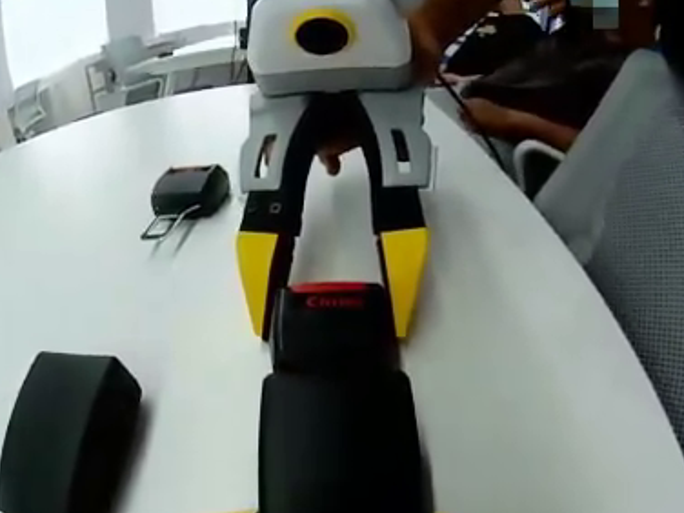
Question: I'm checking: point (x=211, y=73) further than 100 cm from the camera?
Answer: yes

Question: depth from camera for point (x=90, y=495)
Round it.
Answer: approximately 9 cm

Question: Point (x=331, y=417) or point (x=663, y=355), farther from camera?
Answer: point (x=663, y=355)

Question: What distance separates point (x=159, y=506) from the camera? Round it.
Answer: approximately 11 cm

